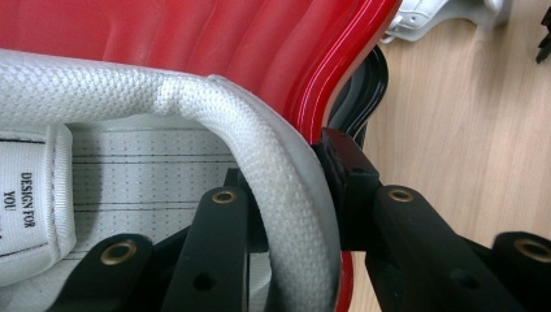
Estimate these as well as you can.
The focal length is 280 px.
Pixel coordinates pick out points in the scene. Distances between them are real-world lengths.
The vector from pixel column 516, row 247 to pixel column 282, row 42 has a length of 13 centimeters.
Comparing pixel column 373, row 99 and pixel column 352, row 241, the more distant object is pixel column 373, row 99.
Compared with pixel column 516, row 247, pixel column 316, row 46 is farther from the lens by 8 centimeters.
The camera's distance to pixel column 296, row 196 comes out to 7 centimeters.
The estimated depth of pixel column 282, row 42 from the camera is 15 centimeters.
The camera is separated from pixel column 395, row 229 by 7 centimeters.
